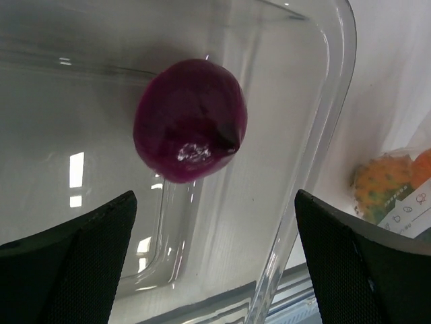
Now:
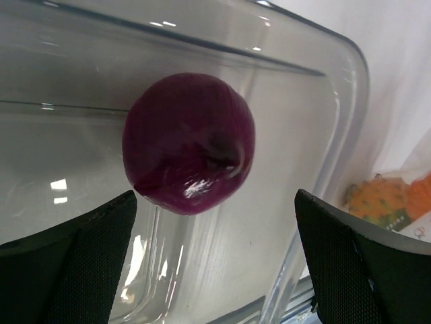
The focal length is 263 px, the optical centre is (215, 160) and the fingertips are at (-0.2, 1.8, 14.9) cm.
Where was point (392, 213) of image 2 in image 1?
[397, 186]
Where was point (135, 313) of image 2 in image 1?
[146, 274]
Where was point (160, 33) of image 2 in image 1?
out of view
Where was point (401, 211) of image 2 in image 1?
[405, 184]
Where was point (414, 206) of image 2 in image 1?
[418, 178]
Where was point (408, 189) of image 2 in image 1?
[414, 163]
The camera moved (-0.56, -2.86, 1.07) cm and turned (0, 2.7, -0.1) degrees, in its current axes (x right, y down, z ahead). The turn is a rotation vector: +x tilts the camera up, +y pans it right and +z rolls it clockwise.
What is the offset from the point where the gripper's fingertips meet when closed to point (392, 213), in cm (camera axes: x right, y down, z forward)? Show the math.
In image 1: (397, 186)
Lens distortion: small
Without the rotation = (397, 186) rotated by (0, -2.7, 0.1) degrees = (379, 186)
Parallax in y = 186 - 213 = -27 px
Pixels from centre = 186 - 160 = 26 px
Depth = (focal length × move down - pixels from centre × move ahead) / parallax = (263 × (-2.86) - 26 × 1.07) / (-27) = (-752.18 - 27.82) / (-27) = -780 / (-27) = 28.9 cm
Right of the camera ≈ 19.9 cm
Down from the camera ≈ 6.0 cm
From the fingertips = (right, down, depth) - fingertips = (19.9, 6.0, 28.9) - (-0.2, 1.8, 14.9) = (20.1, 4.2, 14.0) cm
Would the fingertips close on that exact spot? no
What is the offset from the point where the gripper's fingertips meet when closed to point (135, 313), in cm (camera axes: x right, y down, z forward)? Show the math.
In image 1: (146, 274)
Lens distortion: small
Without the rotation = (146, 274) rotated by (0, -2.7, 0.1) degrees = (132, 275)
Parallax in y = 275 - 313 = -38 px
Pixels from centre = 275 - 160 = 115 px
Depth = (focal length × move down - pixels from centre × move ahead) / parallax = (263 × (-2.86) - 115 × 1.07) / (-38) = (-752.18 - 123.05) / (-38) = -875.23 / (-38) = 23.0 cm
Right of the camera ≈ -7.1 cm
Down from the camera ≈ 13.6 cm
From the fingertips = (right, down, depth) - fingertips = (-7.1, 13.6, 23.0) - (-0.2, 1.8, 14.9) = (-6.9, 11.8, 8.1) cm
Would the fingertips close on that exact spot? no
